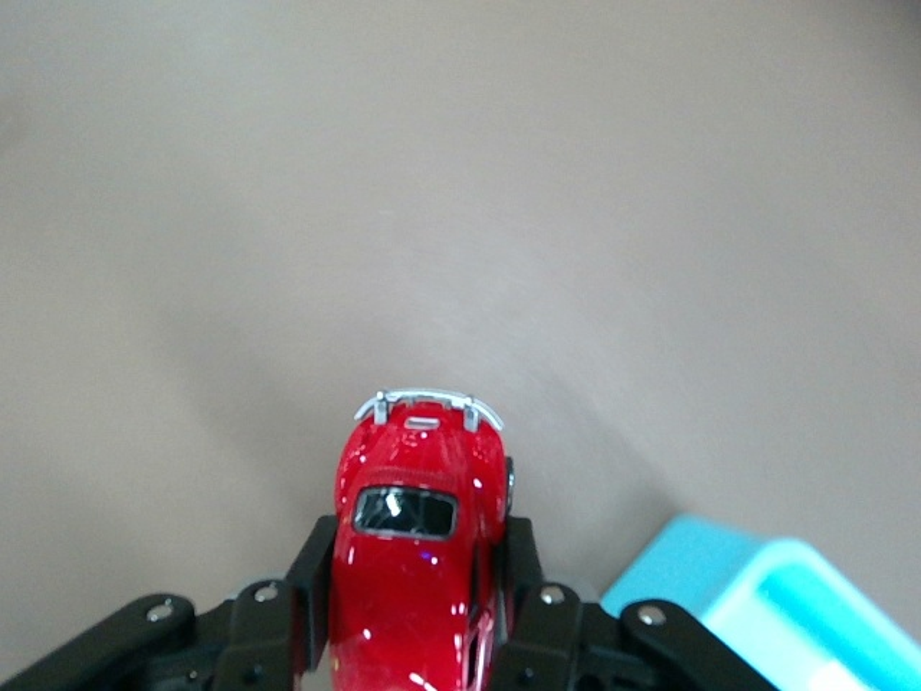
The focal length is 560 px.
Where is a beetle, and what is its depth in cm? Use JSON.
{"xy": [426, 471], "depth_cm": 13.3}
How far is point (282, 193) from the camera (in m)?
0.308
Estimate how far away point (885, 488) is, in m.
0.295
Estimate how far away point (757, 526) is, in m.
0.294
